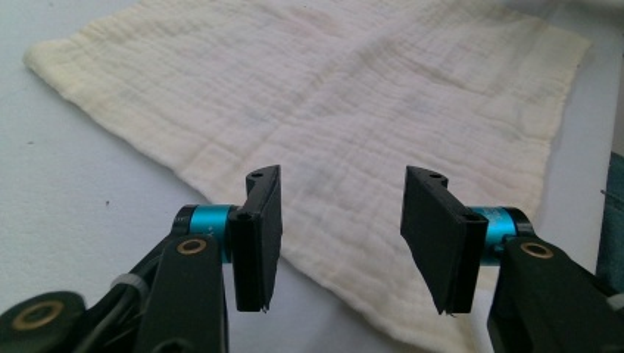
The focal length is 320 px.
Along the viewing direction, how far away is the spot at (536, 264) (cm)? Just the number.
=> 6.4
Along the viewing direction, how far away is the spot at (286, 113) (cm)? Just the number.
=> 18.7
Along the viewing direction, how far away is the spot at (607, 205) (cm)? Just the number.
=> 17.3
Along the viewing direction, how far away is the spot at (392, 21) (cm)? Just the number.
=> 26.8
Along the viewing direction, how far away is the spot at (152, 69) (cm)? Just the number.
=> 20.0
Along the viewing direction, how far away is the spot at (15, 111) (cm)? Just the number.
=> 17.1
